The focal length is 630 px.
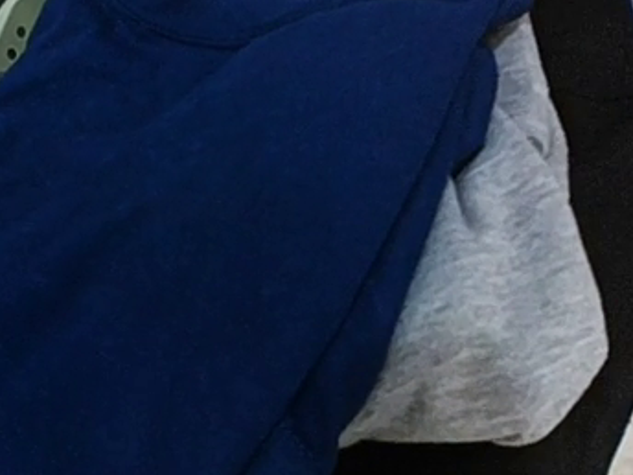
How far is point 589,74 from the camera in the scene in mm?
178

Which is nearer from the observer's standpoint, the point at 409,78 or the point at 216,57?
the point at 409,78

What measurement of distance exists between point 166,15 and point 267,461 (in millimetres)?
185

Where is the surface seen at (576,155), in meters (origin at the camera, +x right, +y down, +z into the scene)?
(0.073, -0.022, 0.164)

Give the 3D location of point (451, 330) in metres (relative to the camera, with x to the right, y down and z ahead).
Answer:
(0.027, 0.018, 0.122)

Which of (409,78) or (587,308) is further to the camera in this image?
(409,78)

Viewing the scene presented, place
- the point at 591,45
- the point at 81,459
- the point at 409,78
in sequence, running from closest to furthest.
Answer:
the point at 81,459, the point at 409,78, the point at 591,45

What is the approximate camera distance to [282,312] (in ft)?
0.41

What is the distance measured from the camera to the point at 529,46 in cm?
17.9

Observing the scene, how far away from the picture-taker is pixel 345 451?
13.2cm

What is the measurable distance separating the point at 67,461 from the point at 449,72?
12.8cm

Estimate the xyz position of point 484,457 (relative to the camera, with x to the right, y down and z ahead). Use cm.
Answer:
(3.8, 4.7, 12.8)

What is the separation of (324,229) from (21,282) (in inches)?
3.12

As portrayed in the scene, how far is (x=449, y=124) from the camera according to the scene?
0.15m

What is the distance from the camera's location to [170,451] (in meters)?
0.11

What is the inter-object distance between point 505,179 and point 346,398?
65 mm

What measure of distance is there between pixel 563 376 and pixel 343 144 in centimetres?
7.2

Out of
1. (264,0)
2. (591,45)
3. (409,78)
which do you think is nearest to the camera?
(409,78)

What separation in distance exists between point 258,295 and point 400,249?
3.1 centimetres

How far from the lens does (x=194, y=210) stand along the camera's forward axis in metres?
0.15

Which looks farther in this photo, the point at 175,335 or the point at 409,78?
the point at 409,78

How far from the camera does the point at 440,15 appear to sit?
0.544 feet

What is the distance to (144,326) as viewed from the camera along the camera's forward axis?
134 mm
